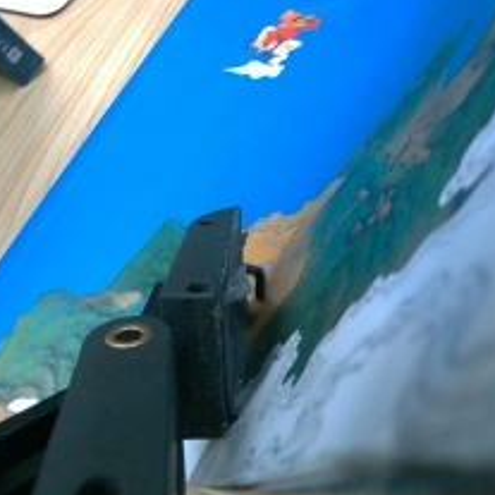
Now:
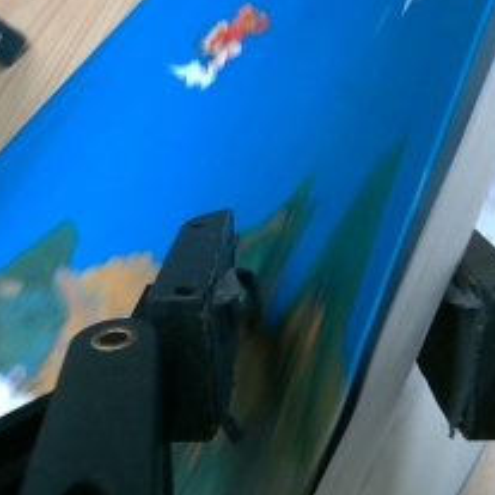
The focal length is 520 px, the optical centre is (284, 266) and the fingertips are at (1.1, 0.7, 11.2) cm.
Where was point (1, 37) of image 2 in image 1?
[20, 55]
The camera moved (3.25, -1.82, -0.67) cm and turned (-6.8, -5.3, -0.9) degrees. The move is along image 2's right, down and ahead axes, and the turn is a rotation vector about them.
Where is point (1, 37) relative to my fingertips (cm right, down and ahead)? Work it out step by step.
In image 1: (20, 55)
Lens distortion: small
Without the rotation = (20, 55) rotated by (6.8, 5.3, 0.9) degrees = (69, -14)
Shift in x = 69 - 1 = 68 px
Pixels from centre = 69 - 284 = -215 px
Depth = (focal length × move right - pixels from centre × move ahead) / shift = (520 × 3.25 - (-215) × (-0.67)) / 68 = (1690 - 144.05) / 68 = 1545.95 / 68 = 22.7 cm
Right of the camera ≈ -12.5 cm
Down from the camera ≈ -10.2 cm
From the fingertips = (right, down, depth) - fingertips = (-12.5, -10.2, 22.7) - (1.1, 0.7, 11.2) = (-13.6, -10.9, 11.5) cm
Would closing now pinch that exact spot? no
